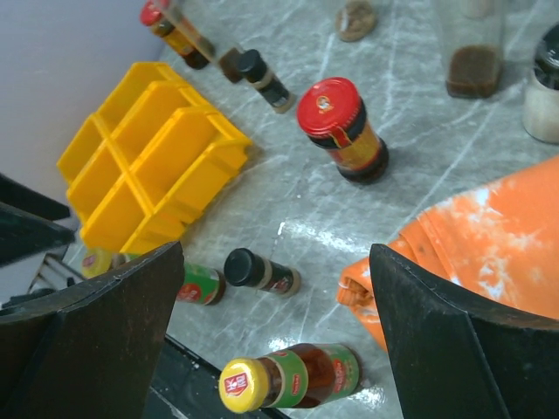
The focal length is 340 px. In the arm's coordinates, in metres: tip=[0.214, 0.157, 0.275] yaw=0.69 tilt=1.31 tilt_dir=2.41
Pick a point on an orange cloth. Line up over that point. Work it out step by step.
Orange cloth: pixel (490, 239)
Going straight down, the gripper lands at: (411, 310)
Error right in the image: about 0.086 m
Error up in the image: about 0.054 m
Image right, in the arm's axes = (cos(yaw), sin(yaw)) = (cos(0.69), sin(0.69)) = (0.771, 0.637)
Image up, in the arm's axes = (-sin(yaw), cos(yaw)) = (-0.637, 0.771)
Move = error right * image right + error up * image up = 0.086 * (0.771, 0.637) + 0.054 * (-0.637, 0.771) = (0.032, 0.096) m
New position = tip + move = (0.214, 0.157) + (0.032, 0.096) = (0.246, 0.253) m
Length of the move = sqrt(0.032^2 + 0.096^2) = 0.101 m
Lined up to begin with (within 0.02 m)? 0.101 >= 0.02, so no
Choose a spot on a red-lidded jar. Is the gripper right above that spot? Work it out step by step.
Red-lidded jar: pixel (330, 111)
Going straight down, the gripper lands at: (411, 310)
Error right in the image: about -0.023 m
Error up in the image: about 0.173 m
Image right, in the arm's axes = (cos(yaw), sin(yaw)) = (cos(0.69), sin(0.69)) = (0.771, 0.637)
Image up, in the arm's axes = (-sin(yaw), cos(yaw)) = (-0.637, 0.771)
Move = error right * image right + error up * image up = -0.023 * (0.771, 0.637) + 0.173 * (-0.637, 0.771) = (-0.128, 0.119) m
New position = tip + move = (0.214, 0.157) + (-0.128, 0.119) = (0.086, 0.276) m
Length of the move = sqrt((-0.128)^2 + 0.119^2) = 0.175 m
Lined up (within 0.02 m)? 0.175 >= 0.02, so no
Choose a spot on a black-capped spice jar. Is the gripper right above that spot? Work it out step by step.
Black-capped spice jar: pixel (245, 270)
Going straight down, the gripper lands at: (411, 310)
Error right in the image: about -0.136 m
Error up in the image: about 0.036 m
Image right, in the arm's axes = (cos(yaw), sin(yaw)) = (cos(0.69), sin(0.69)) = (0.771, 0.637)
Image up, in the arm's axes = (-sin(yaw), cos(yaw)) = (-0.637, 0.771)
Move = error right * image right + error up * image up = -0.136 * (0.771, 0.637) + 0.036 * (-0.637, 0.771) = (-0.128, -0.059) m
New position = tip + move = (0.214, 0.157) + (-0.128, -0.059) = (0.086, 0.098) m
Length of the move = sqrt((-0.128)^2 + (-0.059)^2) = 0.141 m
Lined up (within 0.02 m)? 0.141 >= 0.02, so no
